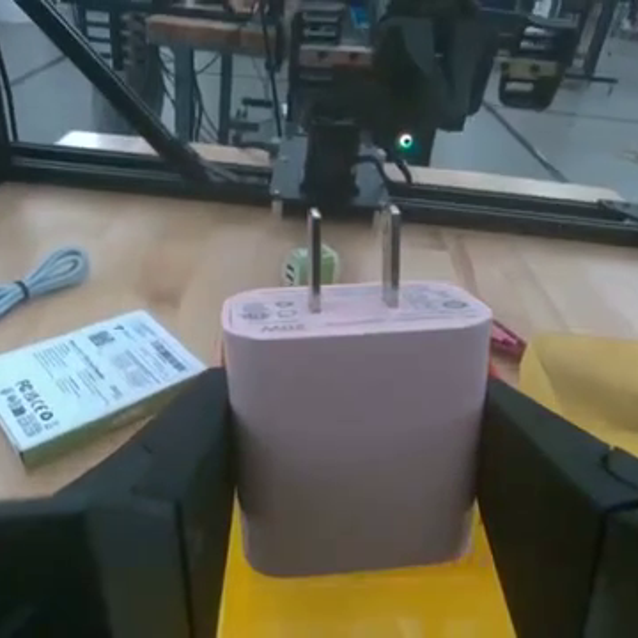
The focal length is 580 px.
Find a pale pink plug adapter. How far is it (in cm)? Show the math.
Position in the image: (357, 360)
Edges: (231, 398), (486, 379)
Span in pixels = √((486 − 231)² + (398 − 379)²) = 256 px
Physical span ≈ 4.0 cm
Distance = focal length × physical span ÷ span in pixels = 580 × 4.0 ÷ 256 = 9.1 cm
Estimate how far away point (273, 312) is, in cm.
9.4
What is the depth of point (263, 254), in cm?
53.8
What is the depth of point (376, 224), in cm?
61.8
